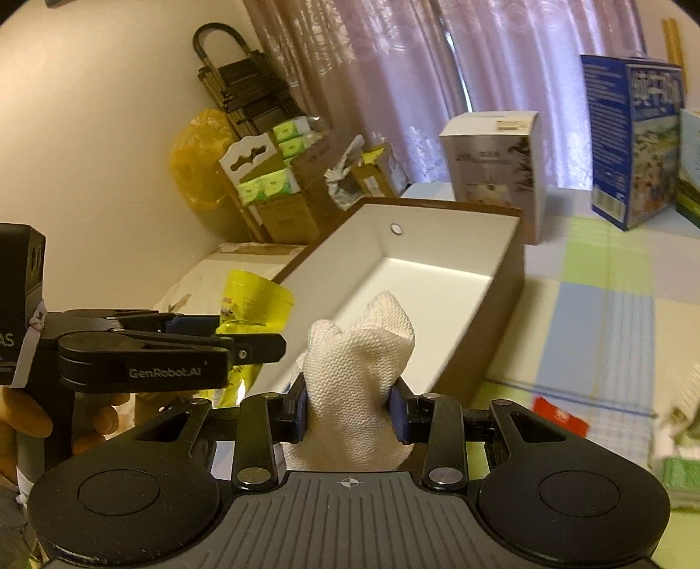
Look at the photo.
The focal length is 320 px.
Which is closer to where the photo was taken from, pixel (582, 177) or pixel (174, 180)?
pixel (582, 177)
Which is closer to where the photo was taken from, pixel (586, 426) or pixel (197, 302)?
pixel (586, 426)
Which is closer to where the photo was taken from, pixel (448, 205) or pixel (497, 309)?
pixel (497, 309)
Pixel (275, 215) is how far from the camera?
123.9 cm
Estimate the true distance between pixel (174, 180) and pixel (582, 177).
190.6 cm
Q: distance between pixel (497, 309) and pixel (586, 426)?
15.3 cm
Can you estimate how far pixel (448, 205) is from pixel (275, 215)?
96.8 cm
